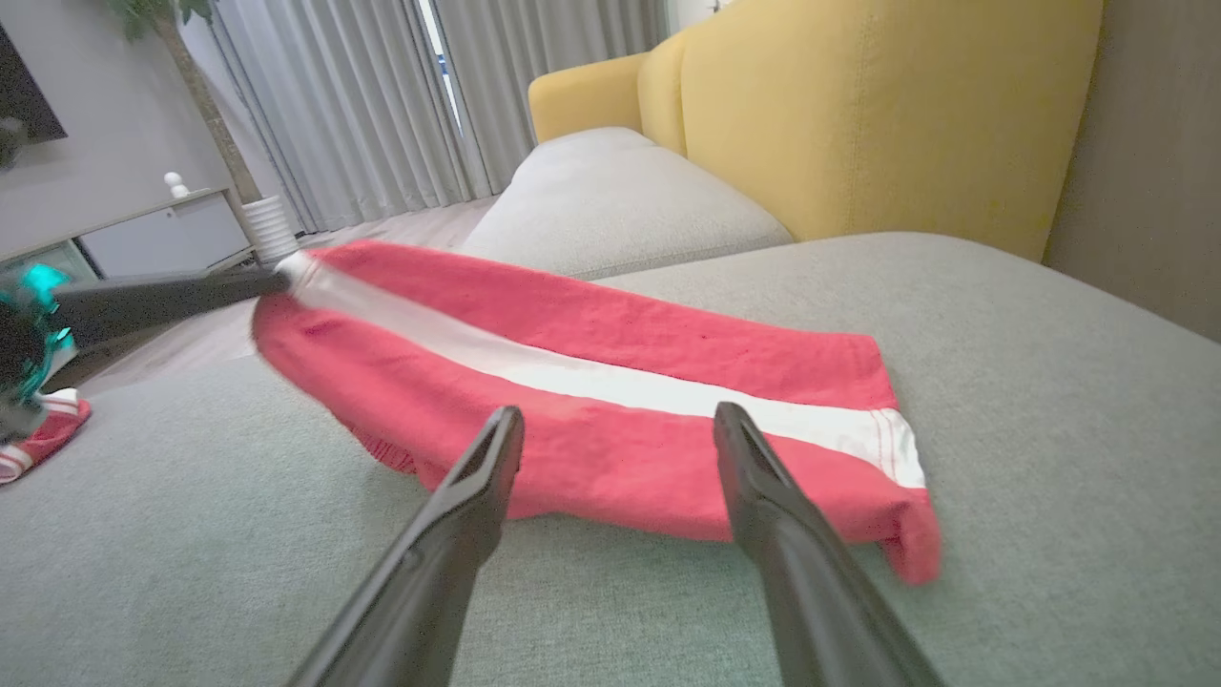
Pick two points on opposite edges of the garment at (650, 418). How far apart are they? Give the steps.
Actual size ≈ 30.4 cm
Edges: (255, 340), (921, 472)
Apparent size = √((921 - 255)² + (472 - 340)²) = 679 px
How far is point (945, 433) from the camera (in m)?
0.222
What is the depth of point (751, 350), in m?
0.252
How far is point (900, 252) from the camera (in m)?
0.421
